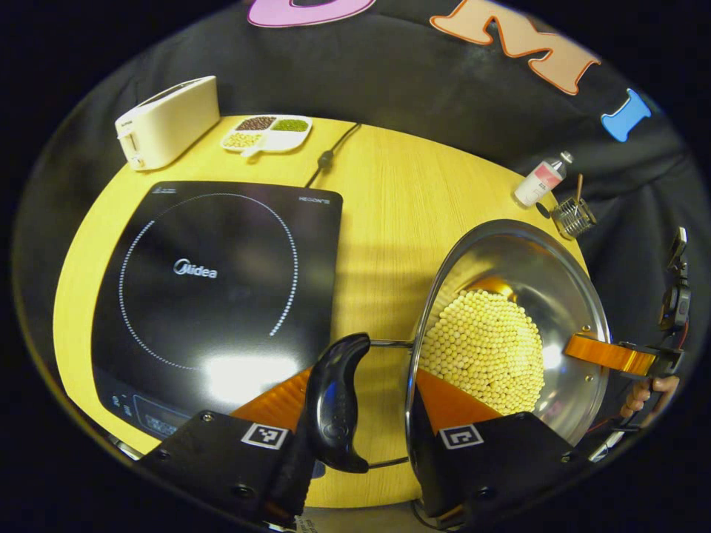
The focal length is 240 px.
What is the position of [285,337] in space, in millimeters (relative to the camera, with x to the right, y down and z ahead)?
(-59, 67, 183)

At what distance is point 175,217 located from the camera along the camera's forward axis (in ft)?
0.677

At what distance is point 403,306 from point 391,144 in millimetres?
383

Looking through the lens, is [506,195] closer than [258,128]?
No

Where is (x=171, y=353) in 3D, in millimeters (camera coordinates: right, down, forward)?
(-164, 84, 148)

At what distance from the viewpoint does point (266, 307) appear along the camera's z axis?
0.191m

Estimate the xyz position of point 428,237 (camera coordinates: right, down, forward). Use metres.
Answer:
(0.106, -0.048, 0.333)

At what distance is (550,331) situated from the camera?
183 mm

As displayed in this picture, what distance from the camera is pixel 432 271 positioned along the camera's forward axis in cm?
30.7

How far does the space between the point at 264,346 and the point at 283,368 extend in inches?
0.99

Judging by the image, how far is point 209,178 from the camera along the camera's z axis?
1.019 ft

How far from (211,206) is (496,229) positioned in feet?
0.920

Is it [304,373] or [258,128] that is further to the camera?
[258,128]

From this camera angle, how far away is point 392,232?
32.4cm

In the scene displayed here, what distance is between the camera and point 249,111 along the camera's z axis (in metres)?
0.397

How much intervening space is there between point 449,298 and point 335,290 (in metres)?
0.130

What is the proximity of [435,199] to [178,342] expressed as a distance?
1.389 feet

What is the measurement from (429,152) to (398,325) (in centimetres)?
43.0

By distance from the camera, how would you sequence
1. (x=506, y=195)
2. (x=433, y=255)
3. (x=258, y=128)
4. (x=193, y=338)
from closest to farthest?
1. (x=193, y=338)
2. (x=433, y=255)
3. (x=258, y=128)
4. (x=506, y=195)

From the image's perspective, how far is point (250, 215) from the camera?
23.2cm

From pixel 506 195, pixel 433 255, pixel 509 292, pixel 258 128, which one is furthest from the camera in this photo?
pixel 506 195

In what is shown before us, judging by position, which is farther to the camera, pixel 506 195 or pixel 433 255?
pixel 506 195

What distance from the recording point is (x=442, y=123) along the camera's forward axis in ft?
1.363
